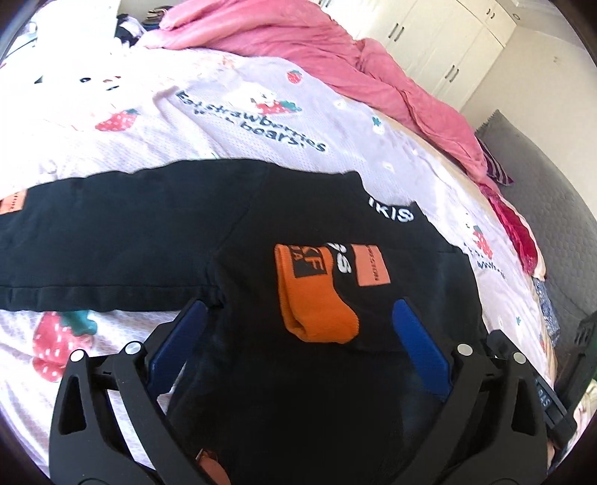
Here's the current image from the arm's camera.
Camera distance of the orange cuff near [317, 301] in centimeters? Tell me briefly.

About 17.6cm from the camera.

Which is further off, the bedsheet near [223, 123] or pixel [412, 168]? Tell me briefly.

Probably pixel [412, 168].

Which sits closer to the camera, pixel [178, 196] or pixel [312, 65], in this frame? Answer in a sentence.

That would be pixel [178, 196].

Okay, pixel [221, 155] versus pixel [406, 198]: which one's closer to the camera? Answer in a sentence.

Pixel [221, 155] is closest.

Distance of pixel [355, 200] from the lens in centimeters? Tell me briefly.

Looks like 28.8cm.

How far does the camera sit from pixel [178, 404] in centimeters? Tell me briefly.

Estimated at 8.6cm.

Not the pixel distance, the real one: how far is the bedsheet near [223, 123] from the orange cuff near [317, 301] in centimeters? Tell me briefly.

Roughly 26.9cm.

